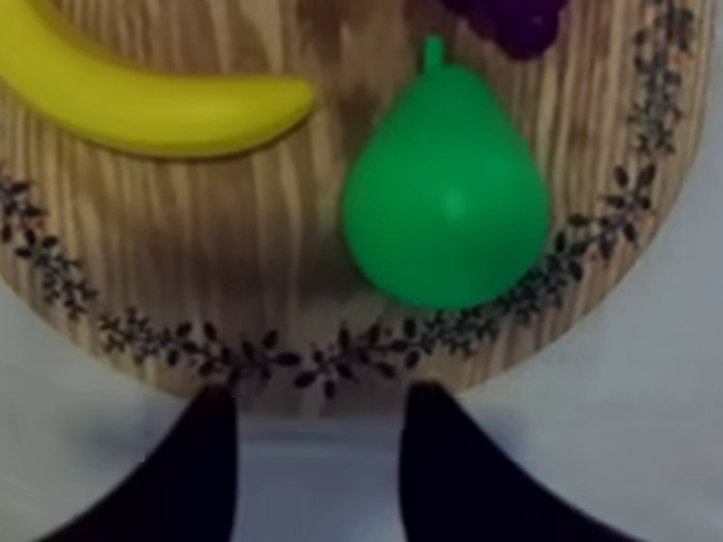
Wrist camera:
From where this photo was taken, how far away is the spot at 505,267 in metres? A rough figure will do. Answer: roughly 0.26 meters
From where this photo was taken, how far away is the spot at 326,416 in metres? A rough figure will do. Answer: roughly 0.32 meters
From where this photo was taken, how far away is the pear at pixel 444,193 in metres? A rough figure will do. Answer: roughly 0.25 meters
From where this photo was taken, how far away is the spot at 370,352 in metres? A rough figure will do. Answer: roughly 0.31 meters
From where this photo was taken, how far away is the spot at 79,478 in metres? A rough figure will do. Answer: roughly 0.34 meters
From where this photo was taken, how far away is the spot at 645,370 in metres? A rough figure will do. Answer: roughly 0.32 meters
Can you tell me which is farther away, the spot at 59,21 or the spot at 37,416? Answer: the spot at 37,416
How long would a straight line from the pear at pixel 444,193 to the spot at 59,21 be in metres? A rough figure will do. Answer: roughly 0.16 meters
